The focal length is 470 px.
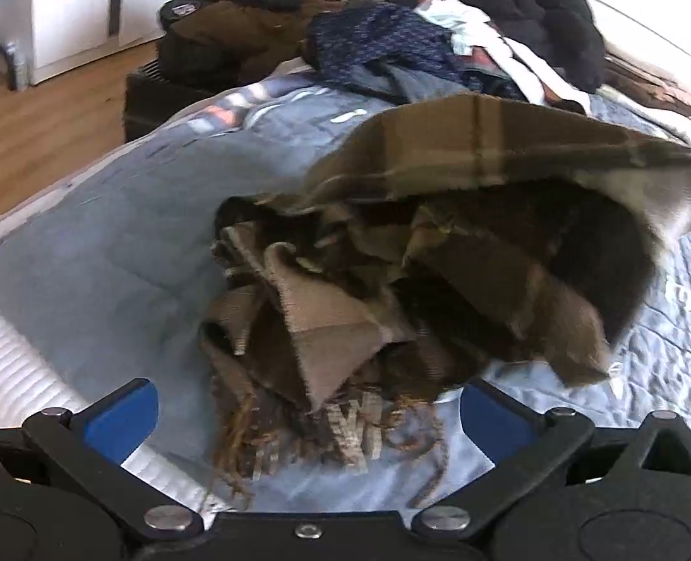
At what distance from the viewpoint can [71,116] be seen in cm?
132.2

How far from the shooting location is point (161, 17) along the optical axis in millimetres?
994

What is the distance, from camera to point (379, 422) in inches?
12.95

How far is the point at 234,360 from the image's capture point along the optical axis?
0.300 meters

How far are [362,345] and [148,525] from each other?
0.274m

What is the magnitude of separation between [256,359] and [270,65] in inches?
35.11

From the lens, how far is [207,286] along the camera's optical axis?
371mm

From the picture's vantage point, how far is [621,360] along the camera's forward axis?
1.503 feet

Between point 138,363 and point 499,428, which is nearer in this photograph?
point 499,428

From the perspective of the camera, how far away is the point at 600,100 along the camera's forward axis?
1.249 metres

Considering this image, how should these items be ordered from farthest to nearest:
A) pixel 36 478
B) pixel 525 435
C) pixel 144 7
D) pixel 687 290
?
pixel 144 7 → pixel 687 290 → pixel 525 435 → pixel 36 478

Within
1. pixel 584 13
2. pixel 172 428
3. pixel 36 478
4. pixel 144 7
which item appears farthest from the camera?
pixel 144 7

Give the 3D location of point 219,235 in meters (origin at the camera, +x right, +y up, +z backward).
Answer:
(-0.104, 0.037, -0.380)

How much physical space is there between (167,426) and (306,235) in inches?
6.88

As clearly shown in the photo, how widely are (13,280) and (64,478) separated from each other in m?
0.343

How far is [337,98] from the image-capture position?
27.30 inches

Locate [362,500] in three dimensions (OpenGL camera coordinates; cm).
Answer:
(1.4, -15.0, -29.6)

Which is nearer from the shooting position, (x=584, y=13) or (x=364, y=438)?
(x=364, y=438)

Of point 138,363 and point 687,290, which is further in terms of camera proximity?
point 687,290

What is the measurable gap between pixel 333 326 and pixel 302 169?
27.9cm

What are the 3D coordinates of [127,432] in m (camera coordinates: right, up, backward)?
(-0.058, -0.042, -0.112)

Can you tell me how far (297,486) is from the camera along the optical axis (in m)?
0.294

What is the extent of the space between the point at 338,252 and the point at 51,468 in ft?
0.940
